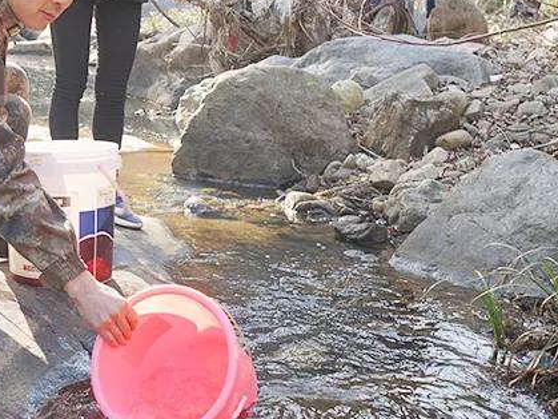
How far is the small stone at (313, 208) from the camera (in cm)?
521.1
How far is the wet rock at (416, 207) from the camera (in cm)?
503.5
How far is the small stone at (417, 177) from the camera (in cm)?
539.1
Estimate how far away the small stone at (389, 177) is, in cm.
552.3
